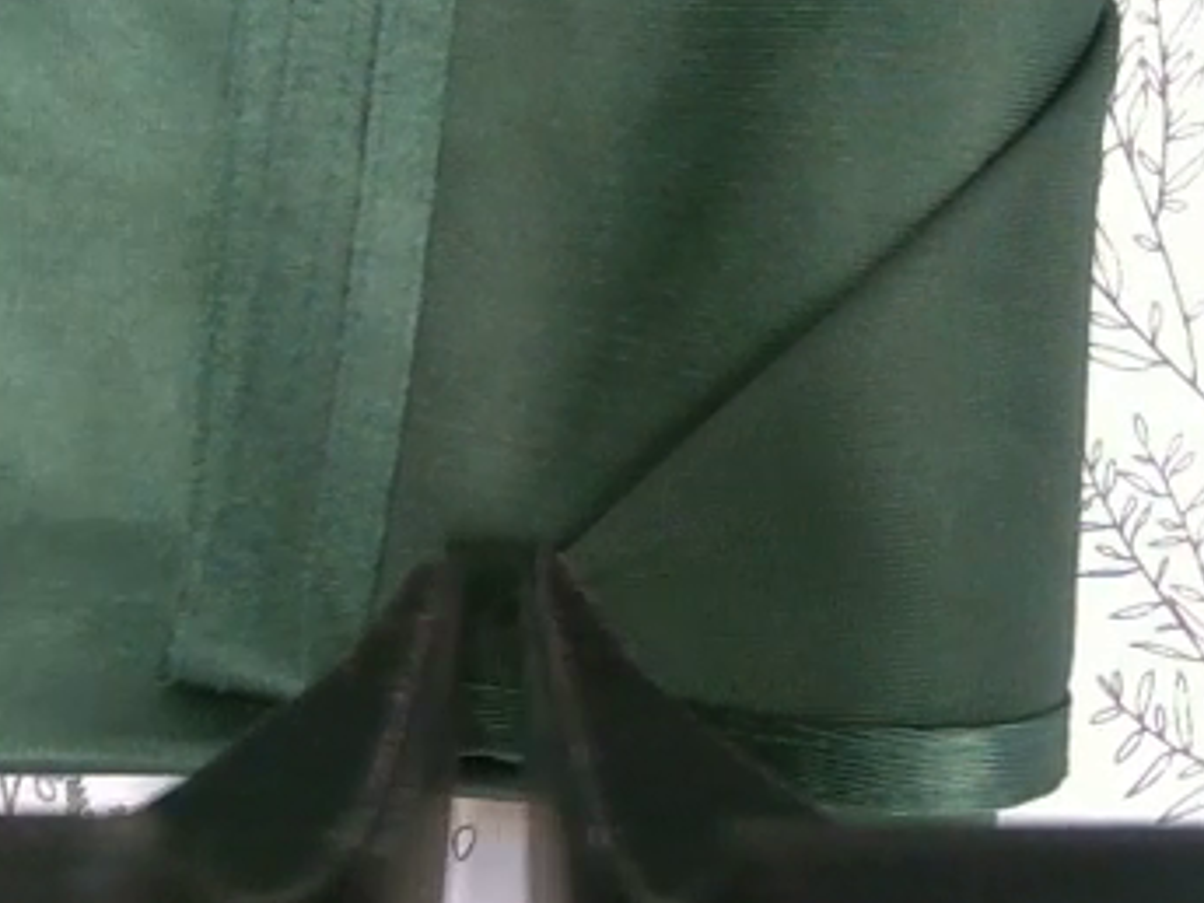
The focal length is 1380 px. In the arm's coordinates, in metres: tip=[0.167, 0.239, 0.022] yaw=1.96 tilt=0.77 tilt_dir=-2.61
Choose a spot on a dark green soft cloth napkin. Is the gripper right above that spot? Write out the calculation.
Dark green soft cloth napkin: at (355, 61)
Where the gripper would land: (489, 587)
Gap right in the image ≈ -0.015 m
Gap up in the image ≈ 0.056 m
Image right, in the arm's axes = (cos(yaw), sin(yaw)) = (cos(1.96), sin(1.96)) = (-0.379, 0.925)
Image up, in the arm's axes = (-sin(yaw), cos(yaw)) = (-0.925, -0.379)
Move = gap right · image right + gap up · image up = -0.015 · (-0.379, 0.925) + 0.056 · (-0.925, -0.379) = (-0.046, -0.035) m
Goal = tip + move = (0.167, 0.239) + (-0.046, -0.035) = (0.121, 0.204) m
Distance to move = √((-0.046)² + (-0.035)²) = 0.058 m
Lined up (within 0.02 m)? 0.058 ≥ 0.02, so no
